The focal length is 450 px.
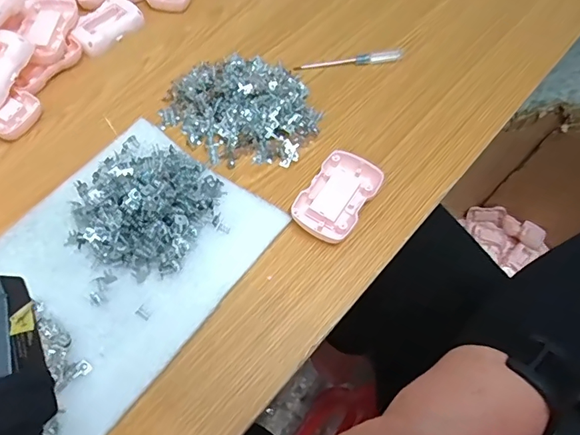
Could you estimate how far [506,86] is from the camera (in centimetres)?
50.1

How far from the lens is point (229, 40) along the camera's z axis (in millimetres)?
531

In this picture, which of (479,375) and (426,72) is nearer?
(479,375)

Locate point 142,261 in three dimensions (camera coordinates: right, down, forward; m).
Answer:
(-0.123, 0.036, 0.360)

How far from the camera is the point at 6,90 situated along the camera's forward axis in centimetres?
42.9

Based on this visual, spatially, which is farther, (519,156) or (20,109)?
(519,156)

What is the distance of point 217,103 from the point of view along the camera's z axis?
1.496 feet

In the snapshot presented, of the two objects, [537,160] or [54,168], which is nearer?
[54,168]

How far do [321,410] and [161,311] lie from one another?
2.641 feet

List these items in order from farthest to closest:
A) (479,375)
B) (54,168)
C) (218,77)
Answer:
(218,77) → (54,168) → (479,375)

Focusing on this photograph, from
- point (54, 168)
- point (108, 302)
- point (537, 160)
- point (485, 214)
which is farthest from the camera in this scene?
point (485, 214)

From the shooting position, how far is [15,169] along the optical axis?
420 millimetres

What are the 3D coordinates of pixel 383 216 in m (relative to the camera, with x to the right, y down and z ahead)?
(0.083, 0.000, 0.421)

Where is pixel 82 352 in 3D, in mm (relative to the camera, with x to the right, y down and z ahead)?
(-159, 103, 327)

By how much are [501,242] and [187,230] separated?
1.02m

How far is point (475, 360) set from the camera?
242 millimetres

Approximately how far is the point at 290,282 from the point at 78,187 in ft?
0.69

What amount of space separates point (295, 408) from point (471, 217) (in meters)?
0.68

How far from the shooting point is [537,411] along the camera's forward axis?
0.756 ft

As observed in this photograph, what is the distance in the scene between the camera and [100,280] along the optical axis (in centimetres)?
35.1

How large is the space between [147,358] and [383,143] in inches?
11.87

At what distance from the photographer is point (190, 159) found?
41.5 centimetres

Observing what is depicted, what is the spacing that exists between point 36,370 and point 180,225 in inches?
7.42
